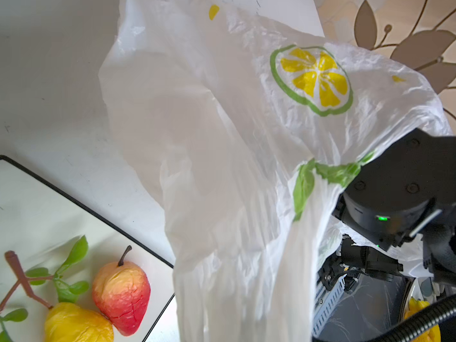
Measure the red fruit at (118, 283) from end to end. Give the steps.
Actual size ≈ 6.3 cm
Edge pixels: (104, 265), (144, 314)
Size in the image = √((144 - 104)² + (314 - 265)²) = 63 px
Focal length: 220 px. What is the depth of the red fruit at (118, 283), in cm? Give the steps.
Distance = focal length · actual size / size in the image = 220 · 6.3 / 63 = 22.0 cm
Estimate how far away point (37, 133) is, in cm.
22.2
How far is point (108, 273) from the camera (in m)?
0.214
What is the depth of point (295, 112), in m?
0.098
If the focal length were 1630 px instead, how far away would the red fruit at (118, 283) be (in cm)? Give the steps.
Distance = focal length · actual size / size in the image = 1630 · 6.3 / 63 = 163.0 cm
